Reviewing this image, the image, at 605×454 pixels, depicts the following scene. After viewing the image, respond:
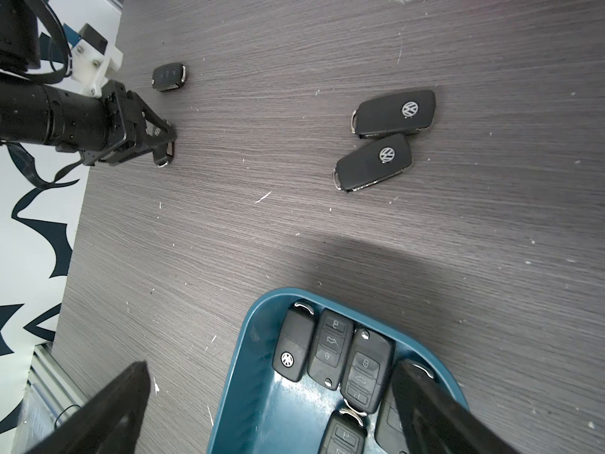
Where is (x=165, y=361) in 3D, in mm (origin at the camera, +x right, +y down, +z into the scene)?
(-198, 181, 347)

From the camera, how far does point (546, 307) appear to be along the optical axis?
195 mm

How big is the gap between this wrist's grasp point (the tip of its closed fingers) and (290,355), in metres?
0.159

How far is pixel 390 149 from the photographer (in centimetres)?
23.2

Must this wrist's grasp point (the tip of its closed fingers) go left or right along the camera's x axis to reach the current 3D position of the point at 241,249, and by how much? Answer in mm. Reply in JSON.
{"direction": "left", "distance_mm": 70}

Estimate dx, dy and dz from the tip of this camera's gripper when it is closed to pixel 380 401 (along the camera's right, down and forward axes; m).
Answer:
(0.070, 0.080, 0.116)

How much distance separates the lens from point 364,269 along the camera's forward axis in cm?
24.8

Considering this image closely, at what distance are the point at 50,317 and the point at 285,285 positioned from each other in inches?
22.89

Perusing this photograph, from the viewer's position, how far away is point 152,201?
1.297 feet

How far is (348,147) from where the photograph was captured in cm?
26.7

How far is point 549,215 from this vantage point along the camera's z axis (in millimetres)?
199

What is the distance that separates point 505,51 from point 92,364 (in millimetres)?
673

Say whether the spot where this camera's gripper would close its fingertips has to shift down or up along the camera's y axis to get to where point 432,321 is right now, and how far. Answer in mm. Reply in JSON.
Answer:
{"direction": "down", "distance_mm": 22}

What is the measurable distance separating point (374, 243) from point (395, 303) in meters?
0.053

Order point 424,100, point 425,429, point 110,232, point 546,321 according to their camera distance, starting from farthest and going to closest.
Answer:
point 110,232
point 424,100
point 546,321
point 425,429

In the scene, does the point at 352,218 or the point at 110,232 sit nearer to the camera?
the point at 352,218

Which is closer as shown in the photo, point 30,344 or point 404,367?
point 404,367

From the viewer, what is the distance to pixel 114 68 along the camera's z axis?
11.89 inches

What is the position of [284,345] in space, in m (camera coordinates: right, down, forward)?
(-0.019, 0.106, 0.243)

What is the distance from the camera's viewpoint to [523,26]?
0.218 meters

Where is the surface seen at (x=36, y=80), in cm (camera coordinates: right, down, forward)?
(-24.9, -12.9, 21.6)

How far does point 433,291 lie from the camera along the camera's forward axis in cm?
22.4

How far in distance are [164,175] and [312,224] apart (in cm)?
26.9

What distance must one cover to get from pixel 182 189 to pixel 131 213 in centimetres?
13.4

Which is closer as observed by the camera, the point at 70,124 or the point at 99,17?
the point at 70,124

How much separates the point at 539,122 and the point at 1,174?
0.738 metres

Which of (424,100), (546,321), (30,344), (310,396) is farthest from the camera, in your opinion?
(30,344)
